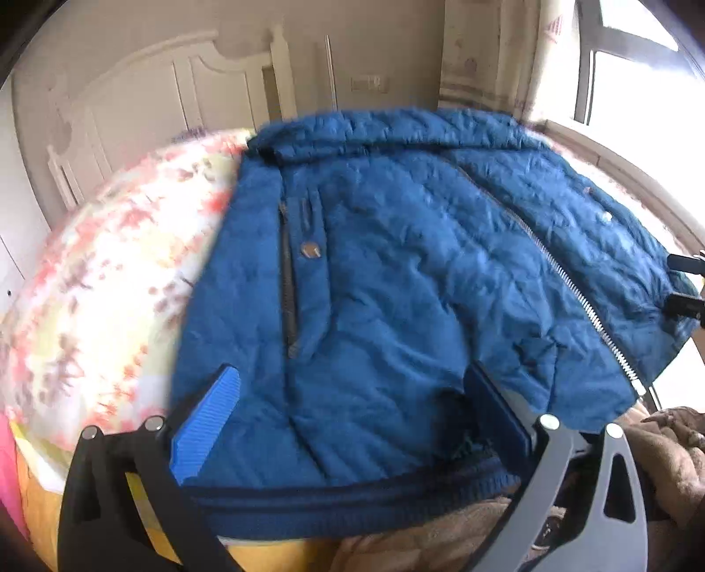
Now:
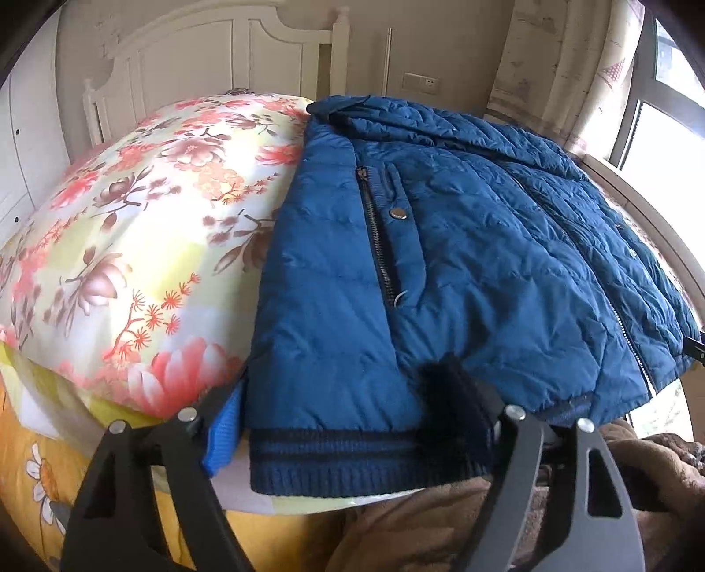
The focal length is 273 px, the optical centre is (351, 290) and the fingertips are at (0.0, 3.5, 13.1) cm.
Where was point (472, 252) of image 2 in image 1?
[380, 281]
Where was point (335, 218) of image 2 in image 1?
[244, 274]
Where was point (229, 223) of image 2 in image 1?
[169, 290]
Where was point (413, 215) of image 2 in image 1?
[326, 247]
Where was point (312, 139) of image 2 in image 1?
[241, 180]
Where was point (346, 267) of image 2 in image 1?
[247, 329]
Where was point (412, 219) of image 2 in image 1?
[324, 253]
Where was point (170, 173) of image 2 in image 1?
[114, 250]
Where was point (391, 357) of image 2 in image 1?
[282, 415]
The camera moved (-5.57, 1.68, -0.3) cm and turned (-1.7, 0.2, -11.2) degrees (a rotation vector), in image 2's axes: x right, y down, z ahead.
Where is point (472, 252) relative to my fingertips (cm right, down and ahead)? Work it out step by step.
Same point in image 1: (380, 281)
Lens distortion: too large to triangulate
Depth ≈ 15.4 cm
Right of the camera ≈ 7.4 cm
Down from the camera ≈ -2.3 cm
From the fingertips = (right, down, depth) - fingertips = (7.4, -2.3, 15.4) - (0.0, 3.5, 13.1) = (7.4, -5.8, 2.3) cm
Between the fingers? no
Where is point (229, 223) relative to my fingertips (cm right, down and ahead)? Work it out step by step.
Same point in image 1: (169, 290)
Lens distortion: too large to triangulate
Depth ≈ 19.9 cm
Right of the camera ≈ -9.8 cm
Down from the camera ≈ -5.4 cm
From the fingertips = (right, down, depth) - fingertips = (-9.8, -5.4, 19.9) - (0.0, 3.5, 13.1) = (-9.8, -8.9, 6.8) cm
Between the fingers? no
